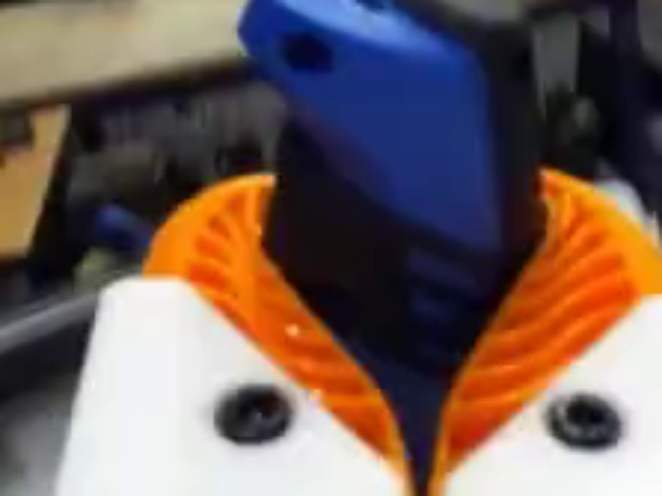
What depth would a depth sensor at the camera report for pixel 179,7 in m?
Around 2.783 m
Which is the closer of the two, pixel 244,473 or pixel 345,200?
Pixel 244,473
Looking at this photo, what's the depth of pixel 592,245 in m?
Around 0.162 m
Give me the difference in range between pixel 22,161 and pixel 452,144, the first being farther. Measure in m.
Around 1.641 m
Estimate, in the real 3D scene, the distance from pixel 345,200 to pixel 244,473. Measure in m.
Around 0.050 m
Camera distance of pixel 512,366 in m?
Around 0.146 m
